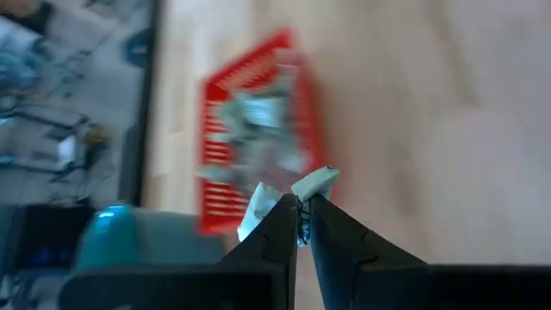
<question>ok so the spot at pixel (112, 49) and the spot at pixel (113, 110), which one is further away from the camera in this shot
Answer in a sentence.</question>
<answer>Comparing the spot at pixel (112, 49) with the spot at pixel (113, 110), the object at greater depth is the spot at pixel (112, 49).</answer>
<question>How far back from the lens is the spot at pixel (35, 263)? Answer in a sentence.</question>
<answer>In camera coordinates, the spot at pixel (35, 263) has a depth of 1.97 m.</answer>
<question>distance camera the spot at pixel (407, 131)
Answer in a sentence.</question>
<answer>The spot at pixel (407, 131) sits 0.20 m from the camera.</answer>
